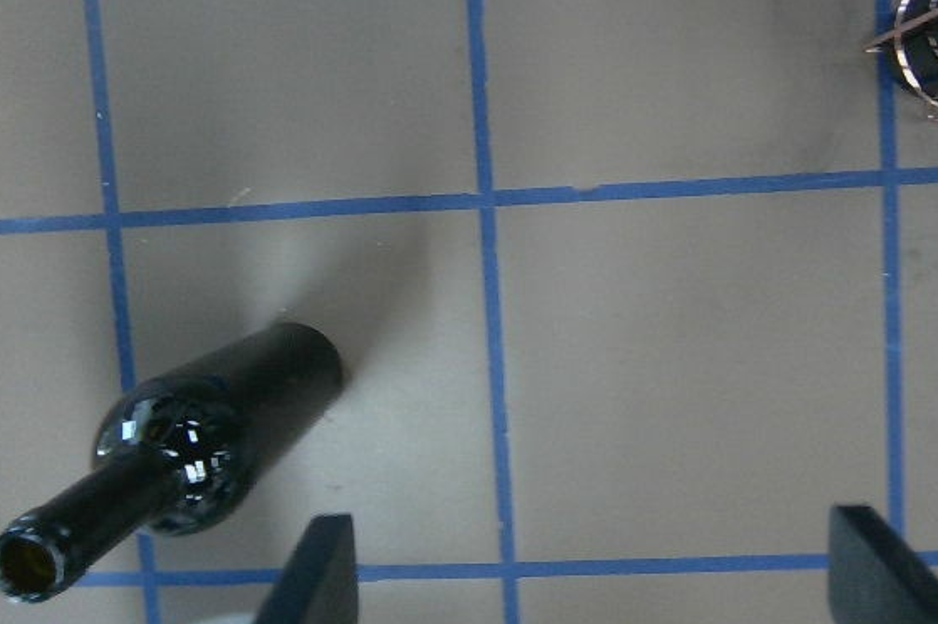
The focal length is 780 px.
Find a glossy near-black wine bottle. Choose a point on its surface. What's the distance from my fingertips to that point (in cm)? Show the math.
Where the fingertips would meet: at (587, 526), depth ≈ 16.0 cm
Glossy near-black wine bottle: at (187, 442), depth ≈ 32.7 cm
Forward = object depth − fingertip depth = 32.7 − 16.0 = 16.7 cm
Right of the fingertips ≈ -15.8 cm
Down from the fingertips ≈ 2.8 cm
Total distance = √(forward² + right² + down²) = √(16.7² + (-15.8)² + 2.8²) = 23.2 cm
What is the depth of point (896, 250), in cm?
46.9
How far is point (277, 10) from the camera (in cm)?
47.8
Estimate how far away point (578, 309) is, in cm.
48.3
